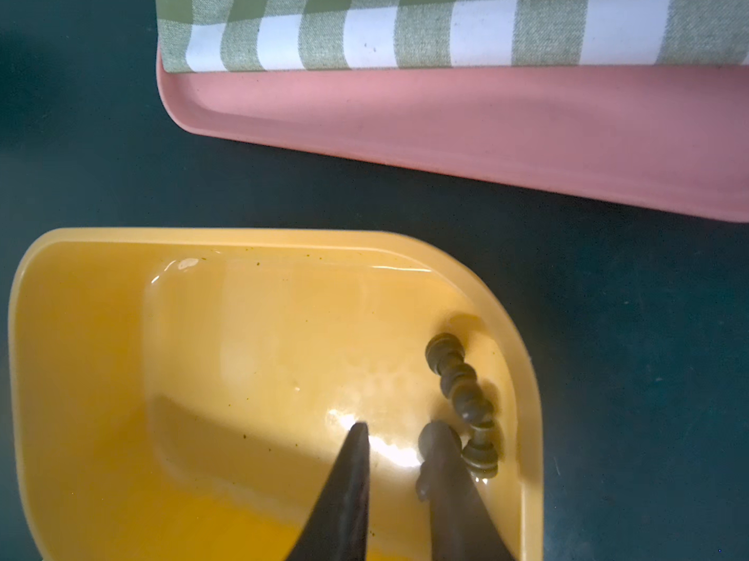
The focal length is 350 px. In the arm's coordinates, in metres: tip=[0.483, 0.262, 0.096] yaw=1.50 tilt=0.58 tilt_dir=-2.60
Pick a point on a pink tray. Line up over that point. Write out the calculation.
Pink tray: at (736, 143)
Where the gripper would land: (439, 370)
Gap right in the picture ≈ 0.103 m
Gap up in the picture ≈ 0.084 m
Picture right, in the arm's axes = (cos(yaw), sin(yaw)) = (cos(1.50), sin(1.50)) = (0.071, 0.997)
Picture up, in the arm's axes = (-sin(yaw), cos(yaw)) = (-0.997, 0.071)
Move = gap right × picture right + gap up × picture up = 0.103 × (0.071, 0.997) + 0.084 × (-0.997, 0.071) = (-0.076, 0.109) m
Target = tip + move = (0.483, 0.262) + (-0.076, 0.109) = (0.407, 0.371) m
Distance to move = √((-0.076)² + 0.109²) = 0.133 m
Already lined up (within 0.02 m)? 0.133 ≥ 0.02, so no
